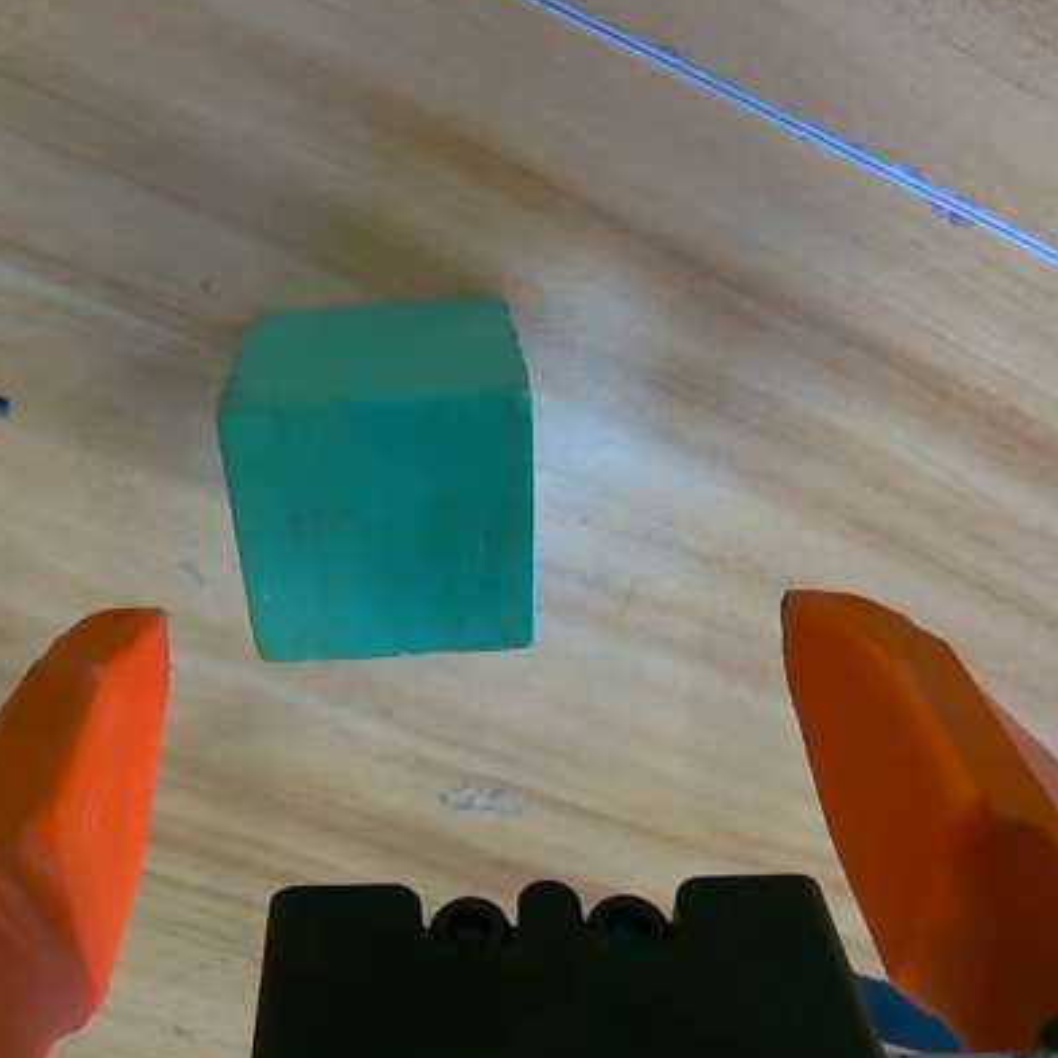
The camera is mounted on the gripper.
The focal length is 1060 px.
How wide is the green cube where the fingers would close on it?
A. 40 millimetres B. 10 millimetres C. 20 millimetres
A. 40 millimetres
